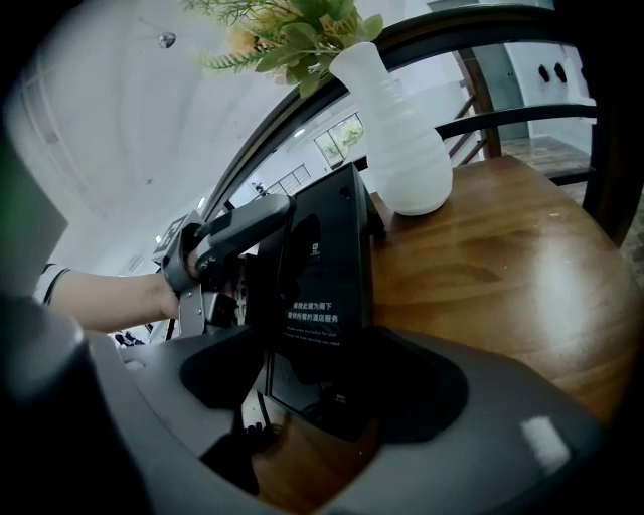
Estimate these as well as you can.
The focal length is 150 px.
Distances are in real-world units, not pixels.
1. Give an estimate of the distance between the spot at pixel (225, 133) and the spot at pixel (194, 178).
Approximately 2.11 m
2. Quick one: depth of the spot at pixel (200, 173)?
Approximately 4.64 m
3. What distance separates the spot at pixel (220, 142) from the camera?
Approximately 4.40 m
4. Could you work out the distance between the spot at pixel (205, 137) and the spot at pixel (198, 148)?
Approximately 0.46 m
